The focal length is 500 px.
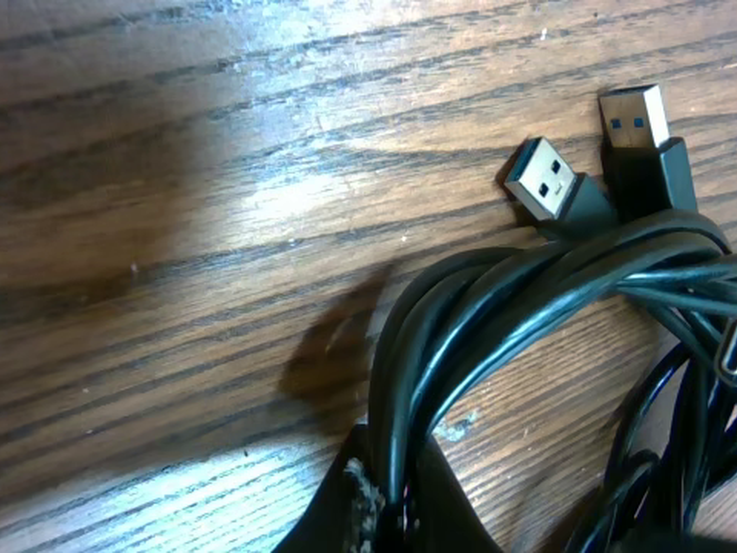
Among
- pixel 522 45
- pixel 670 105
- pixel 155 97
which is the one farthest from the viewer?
pixel 670 105

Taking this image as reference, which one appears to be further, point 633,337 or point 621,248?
point 633,337

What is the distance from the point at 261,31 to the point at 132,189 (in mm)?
30

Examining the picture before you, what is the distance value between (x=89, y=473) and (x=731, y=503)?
25.9 centimetres

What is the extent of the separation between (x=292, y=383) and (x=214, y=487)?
24mm

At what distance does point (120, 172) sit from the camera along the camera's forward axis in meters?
0.07

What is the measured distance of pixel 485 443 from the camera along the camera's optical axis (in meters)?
0.13

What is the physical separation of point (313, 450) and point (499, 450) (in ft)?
0.18

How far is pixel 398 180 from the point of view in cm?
9.1

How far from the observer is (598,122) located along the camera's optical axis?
0.352ft

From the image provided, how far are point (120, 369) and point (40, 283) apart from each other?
0.02 meters

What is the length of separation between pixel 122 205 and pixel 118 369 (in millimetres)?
26

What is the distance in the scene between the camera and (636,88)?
0.10 metres

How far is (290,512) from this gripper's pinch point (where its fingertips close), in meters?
0.03

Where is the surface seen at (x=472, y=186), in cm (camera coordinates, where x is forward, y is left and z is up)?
(9.8, -2.1, 1.8)

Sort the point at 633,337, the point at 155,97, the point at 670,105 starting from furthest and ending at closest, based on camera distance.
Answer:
1. the point at 633,337
2. the point at 670,105
3. the point at 155,97

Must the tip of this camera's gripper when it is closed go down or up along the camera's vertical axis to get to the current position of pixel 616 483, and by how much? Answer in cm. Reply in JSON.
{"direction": "down", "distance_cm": 3.0}

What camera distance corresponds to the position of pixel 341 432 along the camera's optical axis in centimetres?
10.4

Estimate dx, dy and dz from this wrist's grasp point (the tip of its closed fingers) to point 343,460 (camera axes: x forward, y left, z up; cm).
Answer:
(-1.7, 0.9, 0.5)

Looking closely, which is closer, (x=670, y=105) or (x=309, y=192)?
(x=309, y=192)

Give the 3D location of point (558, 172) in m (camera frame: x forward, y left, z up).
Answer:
(0.102, -0.040, 0.022)

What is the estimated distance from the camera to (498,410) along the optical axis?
12.4cm

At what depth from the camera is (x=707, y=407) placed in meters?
0.14

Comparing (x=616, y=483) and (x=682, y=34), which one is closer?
(x=682, y=34)

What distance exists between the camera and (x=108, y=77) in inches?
2.68

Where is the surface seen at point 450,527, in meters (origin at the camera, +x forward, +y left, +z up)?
(0.058, -0.010, -0.030)

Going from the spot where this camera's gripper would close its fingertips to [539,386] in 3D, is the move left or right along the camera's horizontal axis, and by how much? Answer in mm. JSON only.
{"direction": "right", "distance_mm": 39}
